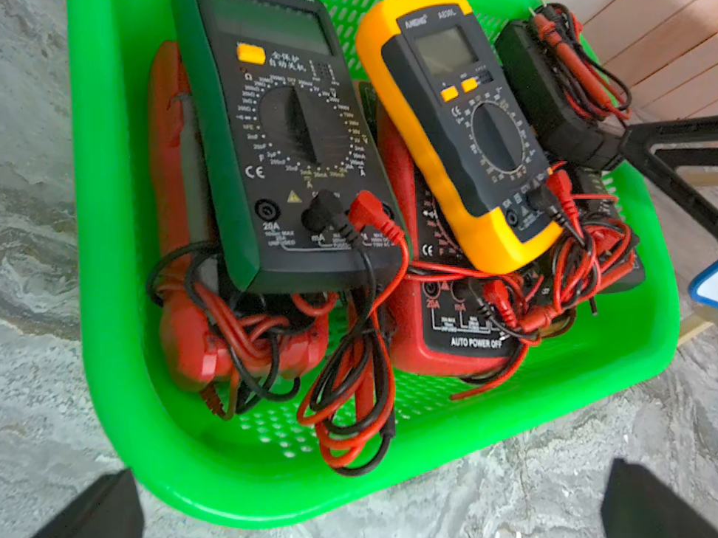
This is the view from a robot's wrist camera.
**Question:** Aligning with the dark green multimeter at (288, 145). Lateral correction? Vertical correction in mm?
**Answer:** 36mm to the left and 13mm up

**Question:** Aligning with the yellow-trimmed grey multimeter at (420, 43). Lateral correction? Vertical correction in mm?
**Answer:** 24mm to the right and 45mm up

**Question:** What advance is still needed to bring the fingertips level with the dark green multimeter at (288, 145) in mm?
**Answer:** 140mm

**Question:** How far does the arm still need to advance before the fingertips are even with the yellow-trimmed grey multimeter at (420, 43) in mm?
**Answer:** 186mm

